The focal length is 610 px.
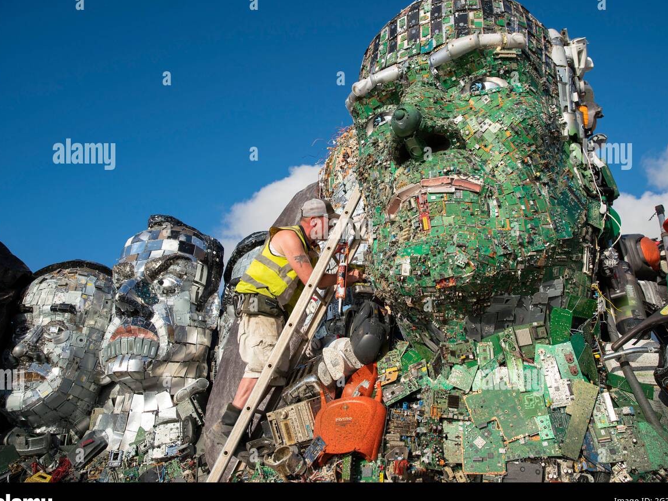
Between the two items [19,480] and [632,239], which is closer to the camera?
[632,239]

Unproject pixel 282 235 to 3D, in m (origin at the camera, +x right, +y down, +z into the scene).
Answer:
(-0.51, -0.15, 6.04)

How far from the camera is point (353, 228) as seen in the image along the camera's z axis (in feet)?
20.9

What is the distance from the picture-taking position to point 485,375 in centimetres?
451

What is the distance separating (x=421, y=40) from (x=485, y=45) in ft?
2.13

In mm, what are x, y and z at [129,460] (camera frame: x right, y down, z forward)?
(-2240, 2292, 6664)

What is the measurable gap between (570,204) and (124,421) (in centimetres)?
544

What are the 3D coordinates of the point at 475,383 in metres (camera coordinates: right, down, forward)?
(1.06, 1.00, 4.54)

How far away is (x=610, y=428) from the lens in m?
4.05

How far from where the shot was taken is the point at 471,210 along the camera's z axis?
446 centimetres

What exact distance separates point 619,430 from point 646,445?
180mm

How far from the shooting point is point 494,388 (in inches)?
174

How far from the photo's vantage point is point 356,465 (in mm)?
4598

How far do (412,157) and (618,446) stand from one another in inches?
100

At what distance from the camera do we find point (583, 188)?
4.98m

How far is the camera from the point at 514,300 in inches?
177

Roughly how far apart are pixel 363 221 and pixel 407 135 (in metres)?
1.41

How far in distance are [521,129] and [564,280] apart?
3.97 ft

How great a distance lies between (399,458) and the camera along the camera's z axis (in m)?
4.49

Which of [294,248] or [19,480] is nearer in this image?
[294,248]
